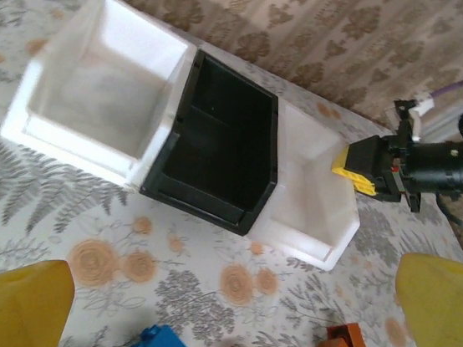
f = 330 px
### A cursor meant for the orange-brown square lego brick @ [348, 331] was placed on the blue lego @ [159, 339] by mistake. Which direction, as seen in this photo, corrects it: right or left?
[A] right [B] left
A

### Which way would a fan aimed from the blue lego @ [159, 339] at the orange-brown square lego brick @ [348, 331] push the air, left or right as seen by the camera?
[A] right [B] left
A

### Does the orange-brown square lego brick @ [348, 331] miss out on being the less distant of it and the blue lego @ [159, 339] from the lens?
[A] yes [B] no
A

